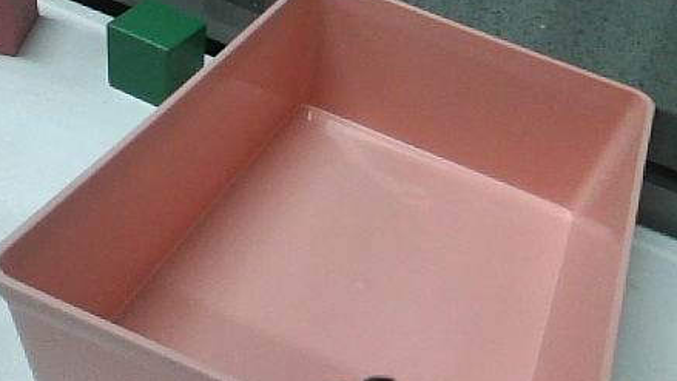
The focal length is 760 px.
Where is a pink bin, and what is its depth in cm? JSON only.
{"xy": [392, 193], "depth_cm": 51.9}
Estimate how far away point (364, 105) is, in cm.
55.4
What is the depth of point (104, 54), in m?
0.565
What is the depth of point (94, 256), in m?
0.359
